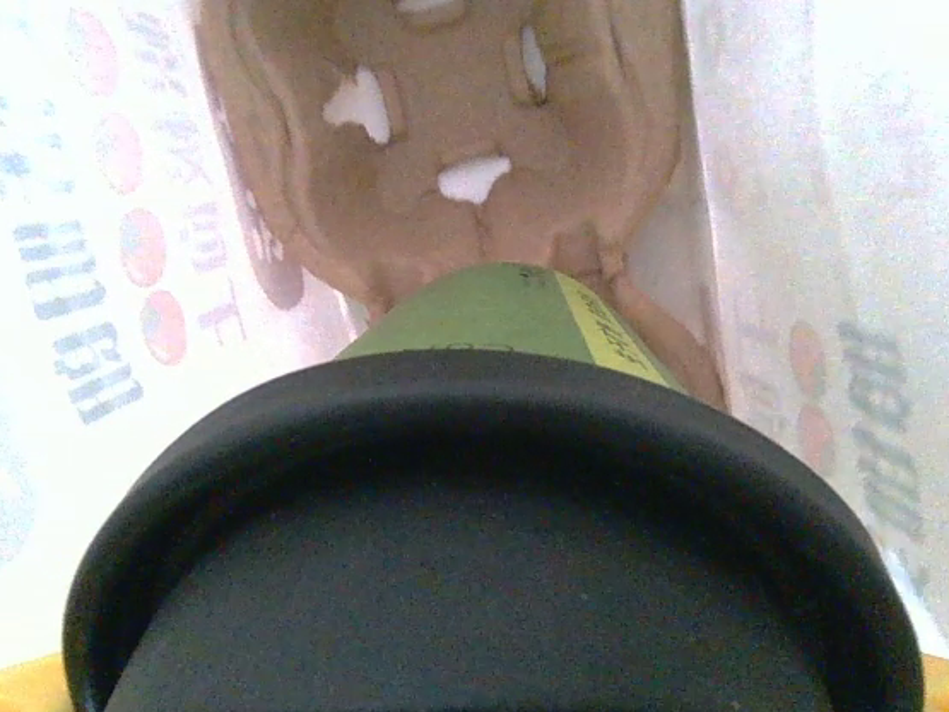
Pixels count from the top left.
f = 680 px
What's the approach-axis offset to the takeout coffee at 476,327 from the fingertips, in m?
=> 0.028 m in the pointing direction.
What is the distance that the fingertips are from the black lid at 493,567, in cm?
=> 5.0 cm, roughly.
